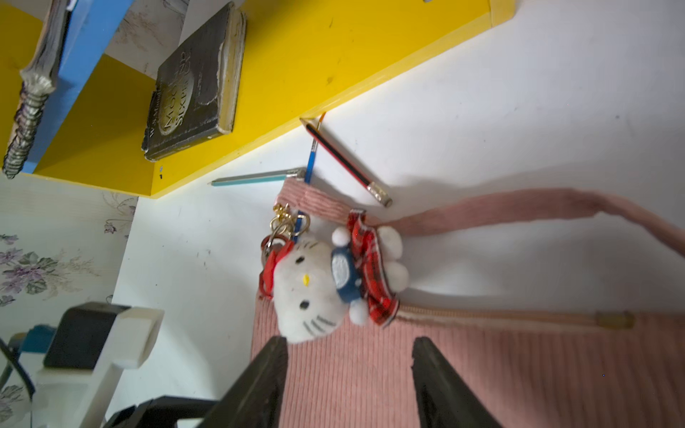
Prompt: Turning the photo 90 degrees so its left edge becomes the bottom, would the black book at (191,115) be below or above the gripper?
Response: below

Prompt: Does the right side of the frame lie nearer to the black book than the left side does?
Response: no

